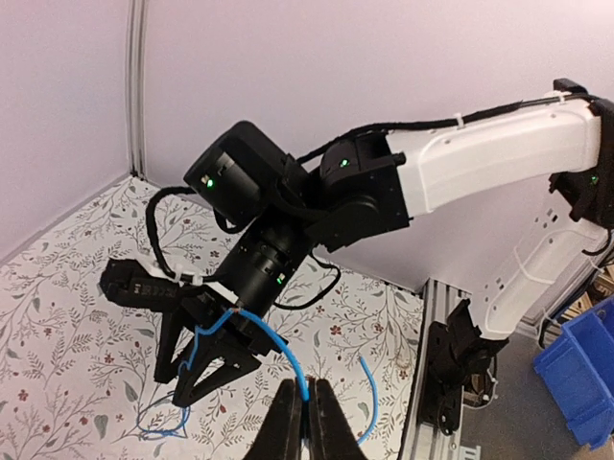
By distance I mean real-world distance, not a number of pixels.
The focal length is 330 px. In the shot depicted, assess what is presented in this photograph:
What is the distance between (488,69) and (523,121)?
279mm

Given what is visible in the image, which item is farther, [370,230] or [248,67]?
[248,67]

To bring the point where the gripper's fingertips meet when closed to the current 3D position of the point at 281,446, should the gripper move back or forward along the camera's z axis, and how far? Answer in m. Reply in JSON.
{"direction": "back", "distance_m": 0.035}

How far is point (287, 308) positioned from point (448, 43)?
0.479 metres

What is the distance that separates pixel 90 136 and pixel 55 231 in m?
0.210

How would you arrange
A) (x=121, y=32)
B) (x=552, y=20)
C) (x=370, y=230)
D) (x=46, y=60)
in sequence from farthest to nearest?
(x=121, y=32) > (x=46, y=60) > (x=552, y=20) > (x=370, y=230)

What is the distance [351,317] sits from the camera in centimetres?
52.4

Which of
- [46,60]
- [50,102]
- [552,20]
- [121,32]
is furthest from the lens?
[121,32]

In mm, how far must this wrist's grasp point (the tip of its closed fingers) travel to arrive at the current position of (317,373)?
373

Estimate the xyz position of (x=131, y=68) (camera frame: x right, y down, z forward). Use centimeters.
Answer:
(-37.1, -33.8, 58.3)

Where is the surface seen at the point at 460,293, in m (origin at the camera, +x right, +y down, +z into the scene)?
(0.325, 0.143, 0.620)

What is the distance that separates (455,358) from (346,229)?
1.002 feet

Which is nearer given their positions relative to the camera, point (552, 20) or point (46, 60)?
point (552, 20)

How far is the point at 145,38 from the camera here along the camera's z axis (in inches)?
21.88

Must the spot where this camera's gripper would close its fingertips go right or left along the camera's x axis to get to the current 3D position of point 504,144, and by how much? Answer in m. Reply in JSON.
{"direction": "right", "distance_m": 0.147}

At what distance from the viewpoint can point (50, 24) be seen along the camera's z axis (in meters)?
0.360

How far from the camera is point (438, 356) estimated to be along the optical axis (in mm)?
444

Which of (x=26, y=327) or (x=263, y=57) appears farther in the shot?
(x=263, y=57)

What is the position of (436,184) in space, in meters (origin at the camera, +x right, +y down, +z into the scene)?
(0.097, -0.030, 0.225)

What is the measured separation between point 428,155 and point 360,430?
0.358m

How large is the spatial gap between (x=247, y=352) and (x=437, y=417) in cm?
33.0

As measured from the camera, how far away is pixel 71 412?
0.292m

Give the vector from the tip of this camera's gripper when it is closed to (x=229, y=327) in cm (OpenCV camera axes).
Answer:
(-5.6, 2.4, 13.8)

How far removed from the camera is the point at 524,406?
0.418 meters

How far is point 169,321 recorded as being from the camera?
0.245 meters

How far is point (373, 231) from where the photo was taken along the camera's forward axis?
0.236 m

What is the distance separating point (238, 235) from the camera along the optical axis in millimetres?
619
